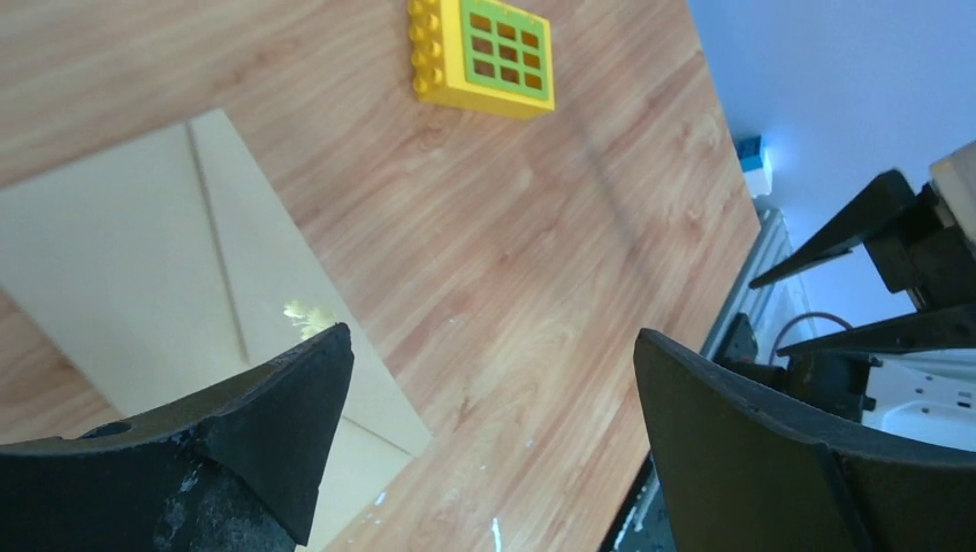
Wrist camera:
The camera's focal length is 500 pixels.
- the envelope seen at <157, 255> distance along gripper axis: 6.7 centimetres
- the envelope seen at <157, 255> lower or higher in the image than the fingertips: Higher
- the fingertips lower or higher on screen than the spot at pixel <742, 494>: Higher
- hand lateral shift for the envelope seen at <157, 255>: Left by 15.1 centimetres
